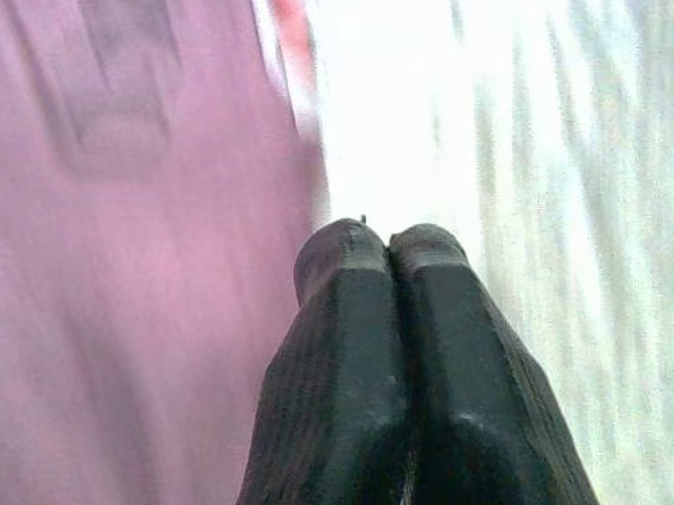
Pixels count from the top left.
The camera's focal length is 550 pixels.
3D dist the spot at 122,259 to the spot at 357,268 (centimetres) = 13.6
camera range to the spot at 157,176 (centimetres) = 20.5
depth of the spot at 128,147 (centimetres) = 20.7
